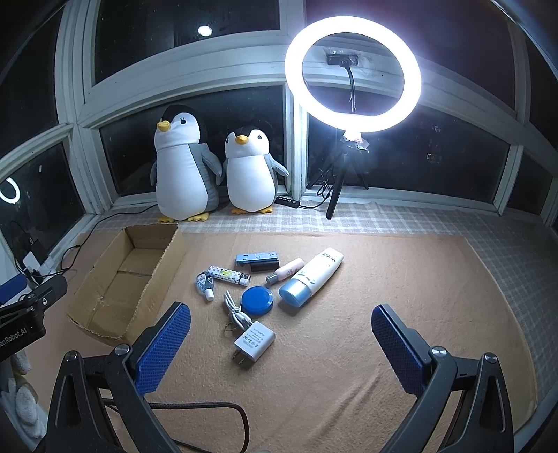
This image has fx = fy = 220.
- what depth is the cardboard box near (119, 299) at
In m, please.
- About 0.321 meters
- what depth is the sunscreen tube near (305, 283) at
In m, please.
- About 0.327 meters
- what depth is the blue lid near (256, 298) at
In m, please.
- About 0.325 meters
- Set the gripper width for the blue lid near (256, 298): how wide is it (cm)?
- About 4.9 centimeters
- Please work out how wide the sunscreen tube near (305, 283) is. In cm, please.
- About 4.3 centimeters
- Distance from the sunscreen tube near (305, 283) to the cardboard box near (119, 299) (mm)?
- About 353 millimeters
